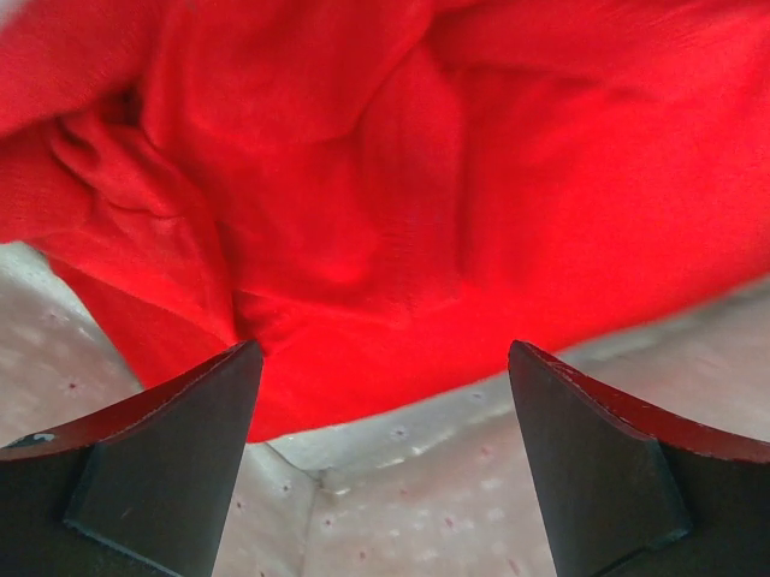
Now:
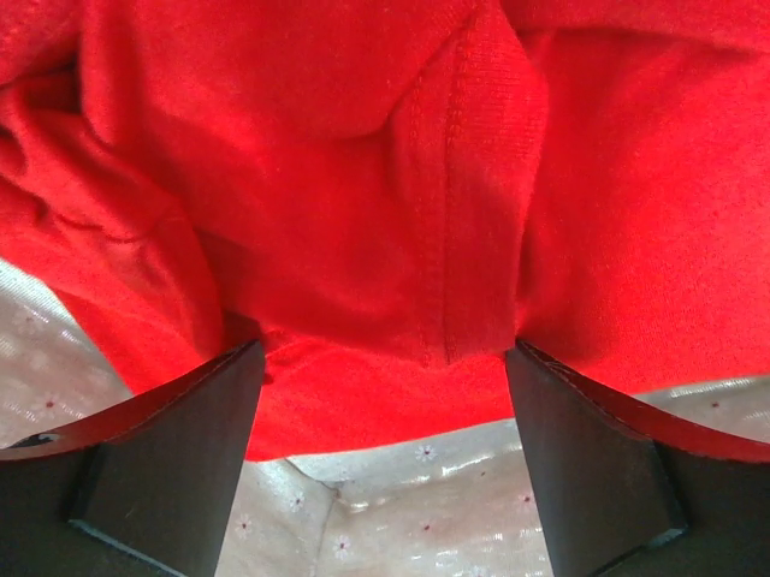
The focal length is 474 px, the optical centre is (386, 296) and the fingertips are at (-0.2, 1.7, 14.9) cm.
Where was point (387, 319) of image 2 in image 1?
[361, 284]
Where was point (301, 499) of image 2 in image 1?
[288, 486]
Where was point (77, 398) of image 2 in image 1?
[94, 383]
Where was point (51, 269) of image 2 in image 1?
[90, 258]
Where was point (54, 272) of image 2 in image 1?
[92, 262]
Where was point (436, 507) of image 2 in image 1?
[410, 484]
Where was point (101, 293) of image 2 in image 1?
[128, 279]
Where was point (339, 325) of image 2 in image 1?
[325, 292]
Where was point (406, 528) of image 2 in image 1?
[384, 503]
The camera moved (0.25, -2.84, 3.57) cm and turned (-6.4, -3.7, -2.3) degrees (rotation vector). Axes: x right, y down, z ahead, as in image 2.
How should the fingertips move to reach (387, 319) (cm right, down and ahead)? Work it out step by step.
Match in image 1: (361, 284)
Lens distortion: small
With the camera's turn undone = (361, 284) rotated by (6.4, 3.7, 2.3) degrees = (393, 230)
Shift in y = 230 - 319 = -89 px
Pixels from centre = 230 - 296 = -66 px
Depth = (focal length * move down - pixels from centre * move ahead) / shift = (474 * (-2.84) - (-66) * 3.57) / (-89) = (-1346.16 - (-235.62)) / (-89) = -1110.54 / (-89) = 12.5 cm
Right of the camera = (x - centre x) * depth / focal length = (387 - 386) * 12.5 / 474 = 0.0 cm
Down from the camera = (y - centre y) * depth / focal length = (319 - 296) * 12.5 / 474 = 0.6 cm
Offset = (right, down, depth) - fingertips = (0.0, 0.6, 12.5) - (-0.2, 1.7, 14.9) = (0.2, -1.1, -2.4) cm
Between the fingers? no
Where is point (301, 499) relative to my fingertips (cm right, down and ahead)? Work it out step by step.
Match in image 1: (288, 486)
Lens distortion: small
With the camera's turn undone = (288, 486) rotated by (6.4, 3.7, 2.3) degrees = (316, 422)
Shift in y = 422 - 499 = -77 px
Pixels from centre = 422 - 296 = 126 px
Depth = (focal length * move down - pixels from centre * move ahead) / shift = (474 * (-2.84) - 126 * 3.57) / (-77) = (-1346.16 - 449.82) / (-77) = -1795.98 / (-77) = 23.3 cm
Right of the camera = (x - centre x) * depth / focal length = (301 - 386) * 23.3 / 474 = -4.2 cm
Down from the camera = (y - centre y) * depth / focal length = (499 - 296) * 23.3 / 474 = 10.0 cm
Offset = (right, down, depth) - fingertips = (-4.2, 10.0, 23.3) - (-0.2, 1.7, 14.9) = (-4.0, 8.3, 8.4) cm
Between the fingers? no
